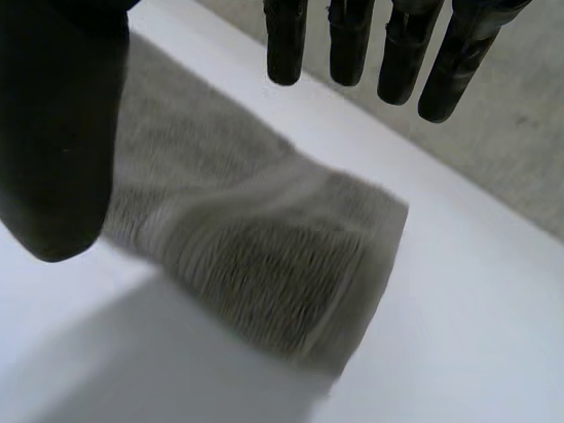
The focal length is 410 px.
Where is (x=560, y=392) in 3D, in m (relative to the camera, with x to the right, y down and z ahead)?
(0.250, 0.163, 0.365)

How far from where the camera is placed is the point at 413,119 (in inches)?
24.27

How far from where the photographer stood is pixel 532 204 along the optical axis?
1.912 ft

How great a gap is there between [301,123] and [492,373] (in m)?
0.332

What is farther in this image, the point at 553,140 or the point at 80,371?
the point at 553,140

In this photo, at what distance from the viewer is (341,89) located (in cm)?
64.3

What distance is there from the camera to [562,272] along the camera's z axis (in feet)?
1.713

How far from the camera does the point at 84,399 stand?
0.683 feet

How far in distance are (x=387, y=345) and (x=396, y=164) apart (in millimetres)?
285

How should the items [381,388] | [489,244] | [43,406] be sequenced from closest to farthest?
[43,406], [381,388], [489,244]

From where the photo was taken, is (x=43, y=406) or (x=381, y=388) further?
(x=381, y=388)

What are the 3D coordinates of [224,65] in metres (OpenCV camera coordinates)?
(-0.077, -0.194, 0.535)

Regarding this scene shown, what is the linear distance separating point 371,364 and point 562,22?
49.6 cm

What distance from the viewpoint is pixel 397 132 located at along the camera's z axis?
0.629 meters

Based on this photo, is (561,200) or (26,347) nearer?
(26,347)

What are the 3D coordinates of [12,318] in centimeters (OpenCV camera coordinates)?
(-14.9, 6.0, 22.0)

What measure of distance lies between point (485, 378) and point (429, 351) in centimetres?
5.7

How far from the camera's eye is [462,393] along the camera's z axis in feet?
1.045

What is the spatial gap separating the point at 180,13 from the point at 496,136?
1.648 feet

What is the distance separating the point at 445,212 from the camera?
50.3 cm

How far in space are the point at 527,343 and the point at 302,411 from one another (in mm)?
266

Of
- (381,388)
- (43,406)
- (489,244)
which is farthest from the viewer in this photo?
(489,244)

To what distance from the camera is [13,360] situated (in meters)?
0.207
